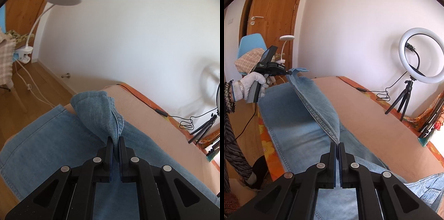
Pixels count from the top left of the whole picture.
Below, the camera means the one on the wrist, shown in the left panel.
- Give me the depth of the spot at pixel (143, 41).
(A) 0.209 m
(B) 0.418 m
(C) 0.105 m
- B
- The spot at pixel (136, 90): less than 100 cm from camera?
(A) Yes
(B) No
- A
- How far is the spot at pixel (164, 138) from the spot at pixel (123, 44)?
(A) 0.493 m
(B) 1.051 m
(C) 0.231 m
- A
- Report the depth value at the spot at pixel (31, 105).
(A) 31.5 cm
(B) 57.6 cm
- B
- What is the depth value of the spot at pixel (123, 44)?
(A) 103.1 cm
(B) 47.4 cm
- B
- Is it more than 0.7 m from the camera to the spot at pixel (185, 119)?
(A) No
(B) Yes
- A
